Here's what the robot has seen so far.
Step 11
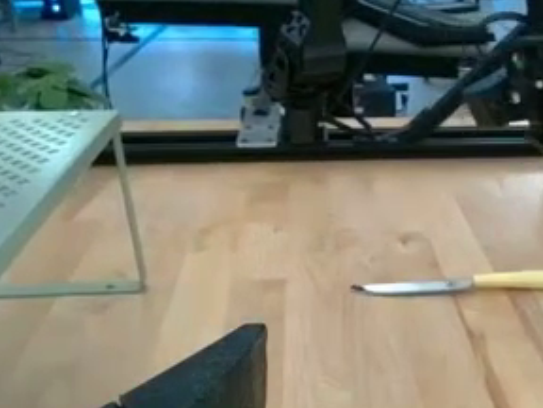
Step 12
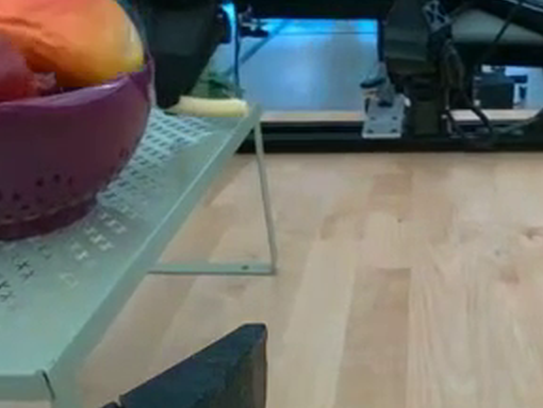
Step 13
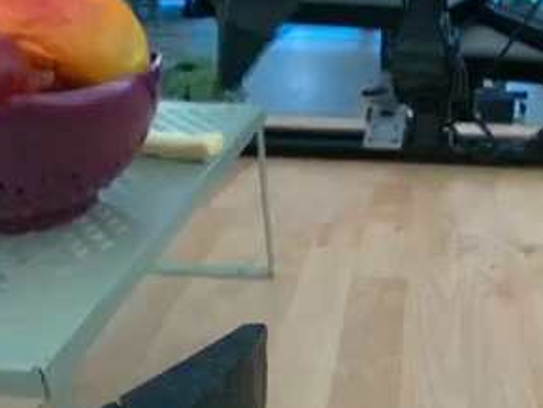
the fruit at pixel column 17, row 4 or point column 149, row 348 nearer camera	fruit at pixel column 17, row 4
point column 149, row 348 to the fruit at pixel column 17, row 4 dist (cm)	27.4
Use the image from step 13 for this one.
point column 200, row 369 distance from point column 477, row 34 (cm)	127.8
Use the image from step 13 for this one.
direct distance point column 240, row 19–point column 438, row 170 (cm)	45.4
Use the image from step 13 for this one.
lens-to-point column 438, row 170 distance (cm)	74.9
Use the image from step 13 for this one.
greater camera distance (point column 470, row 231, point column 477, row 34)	point column 477, row 34
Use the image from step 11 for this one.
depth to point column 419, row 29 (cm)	114.0
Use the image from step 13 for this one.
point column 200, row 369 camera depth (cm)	8.7
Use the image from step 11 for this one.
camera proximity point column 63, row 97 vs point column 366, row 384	point column 366, row 384
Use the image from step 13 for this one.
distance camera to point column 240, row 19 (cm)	36.0
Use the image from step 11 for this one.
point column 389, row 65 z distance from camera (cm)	115.2
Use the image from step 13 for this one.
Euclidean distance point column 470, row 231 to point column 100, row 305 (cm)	43.8
